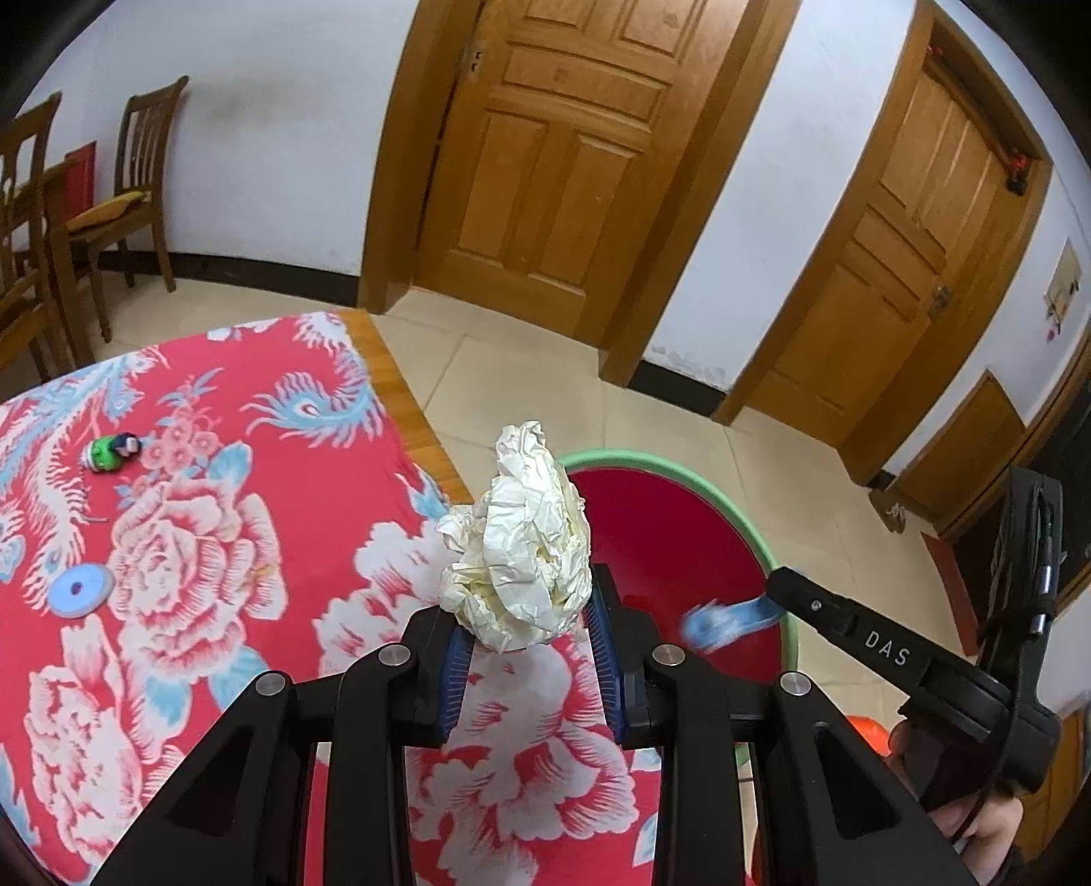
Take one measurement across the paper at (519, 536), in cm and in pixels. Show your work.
True size ≈ 3.8 cm
Endpoints: (443, 539), (589, 534)
Size in the image = √((589 − 443)² + (539 − 534)²) = 146 px
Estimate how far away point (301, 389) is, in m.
0.253
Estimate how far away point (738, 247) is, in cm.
102.4
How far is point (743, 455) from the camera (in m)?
1.389
